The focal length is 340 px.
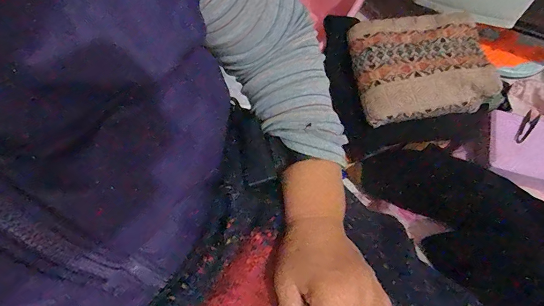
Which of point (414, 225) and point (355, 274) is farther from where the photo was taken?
point (414, 225)

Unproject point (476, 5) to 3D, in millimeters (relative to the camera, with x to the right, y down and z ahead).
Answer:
(506, -363, 782)

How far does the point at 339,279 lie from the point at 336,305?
19mm

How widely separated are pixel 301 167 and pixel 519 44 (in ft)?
3.13

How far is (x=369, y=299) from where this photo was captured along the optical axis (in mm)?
283

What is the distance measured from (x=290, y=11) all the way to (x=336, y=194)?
186 millimetres

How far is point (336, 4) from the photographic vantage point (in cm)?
97.3

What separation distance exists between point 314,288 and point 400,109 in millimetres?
478

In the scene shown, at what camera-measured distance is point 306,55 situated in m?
0.35

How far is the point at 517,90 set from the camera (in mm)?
886

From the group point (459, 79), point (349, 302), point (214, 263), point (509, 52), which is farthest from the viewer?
point (509, 52)

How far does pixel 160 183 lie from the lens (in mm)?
254

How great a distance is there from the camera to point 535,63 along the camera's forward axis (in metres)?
0.94

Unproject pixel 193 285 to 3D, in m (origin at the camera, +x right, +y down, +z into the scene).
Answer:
(-0.064, 0.109, 0.297)

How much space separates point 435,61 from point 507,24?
0.30 metres

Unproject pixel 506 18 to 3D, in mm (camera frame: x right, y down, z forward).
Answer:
(558, -318, 749)

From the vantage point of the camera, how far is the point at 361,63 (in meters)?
0.70

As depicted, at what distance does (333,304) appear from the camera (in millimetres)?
270

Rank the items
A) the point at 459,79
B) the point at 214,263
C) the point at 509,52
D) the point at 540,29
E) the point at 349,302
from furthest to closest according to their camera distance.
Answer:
the point at 509,52 > the point at 540,29 > the point at 459,79 > the point at 214,263 > the point at 349,302

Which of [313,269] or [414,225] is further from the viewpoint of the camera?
[414,225]

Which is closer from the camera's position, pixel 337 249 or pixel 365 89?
pixel 337 249

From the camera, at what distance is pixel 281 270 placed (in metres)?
0.30

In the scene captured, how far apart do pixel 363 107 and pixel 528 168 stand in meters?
0.39
